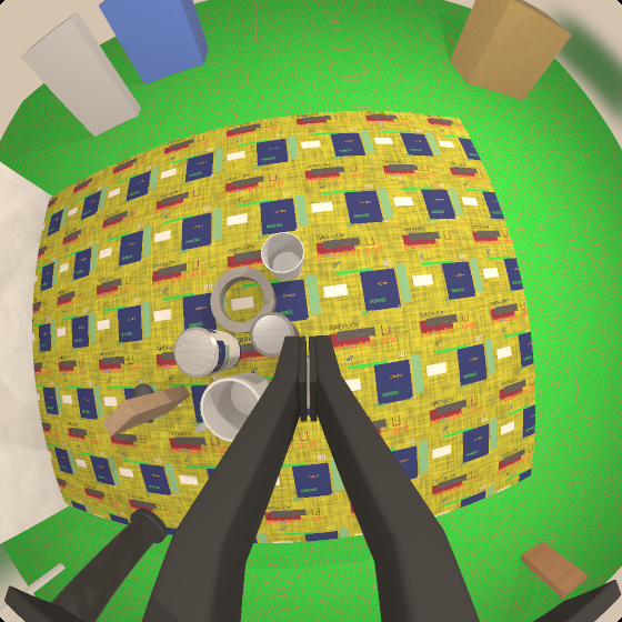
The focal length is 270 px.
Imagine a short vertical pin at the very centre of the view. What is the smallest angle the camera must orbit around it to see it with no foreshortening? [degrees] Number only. 83
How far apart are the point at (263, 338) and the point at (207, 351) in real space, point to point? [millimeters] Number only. 79
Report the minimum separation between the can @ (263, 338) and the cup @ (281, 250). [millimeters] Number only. 63
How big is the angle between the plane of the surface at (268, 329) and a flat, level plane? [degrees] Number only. 0
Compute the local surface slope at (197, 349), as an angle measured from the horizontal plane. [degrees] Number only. 0
